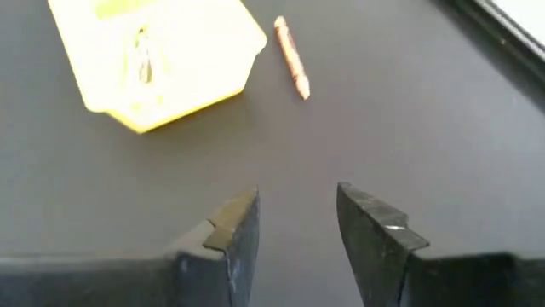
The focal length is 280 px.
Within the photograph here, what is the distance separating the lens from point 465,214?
0.204m

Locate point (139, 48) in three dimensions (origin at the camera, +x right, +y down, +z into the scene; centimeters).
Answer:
(-11.5, -8.9, 23.7)

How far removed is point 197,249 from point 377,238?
0.045 meters

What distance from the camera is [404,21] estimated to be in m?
0.296

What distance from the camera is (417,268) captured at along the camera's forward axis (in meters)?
0.055

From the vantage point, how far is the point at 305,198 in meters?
0.200

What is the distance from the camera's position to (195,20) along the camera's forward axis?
0.864 feet

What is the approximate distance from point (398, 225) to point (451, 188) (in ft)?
0.585

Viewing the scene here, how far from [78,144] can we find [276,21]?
0.202 meters

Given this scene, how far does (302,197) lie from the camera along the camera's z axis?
0.200 meters

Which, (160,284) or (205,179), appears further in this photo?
(205,179)

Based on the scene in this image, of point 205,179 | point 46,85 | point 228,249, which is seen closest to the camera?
point 228,249

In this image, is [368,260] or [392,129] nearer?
[368,260]

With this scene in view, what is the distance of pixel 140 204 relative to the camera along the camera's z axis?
0.189 m

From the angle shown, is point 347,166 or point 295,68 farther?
point 295,68

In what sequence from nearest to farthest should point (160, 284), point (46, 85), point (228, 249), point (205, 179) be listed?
point (160, 284) < point (228, 249) < point (205, 179) < point (46, 85)

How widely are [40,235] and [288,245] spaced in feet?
0.522

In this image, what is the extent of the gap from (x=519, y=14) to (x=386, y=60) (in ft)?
0.622

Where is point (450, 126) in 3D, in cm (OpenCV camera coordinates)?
(15.5, -2.2, 23.9)

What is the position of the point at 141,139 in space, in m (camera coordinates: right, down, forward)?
(-0.100, -0.010, 0.210)

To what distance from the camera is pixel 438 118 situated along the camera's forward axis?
0.242 meters

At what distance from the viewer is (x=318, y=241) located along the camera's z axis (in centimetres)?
18.7

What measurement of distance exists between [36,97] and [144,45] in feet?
0.307
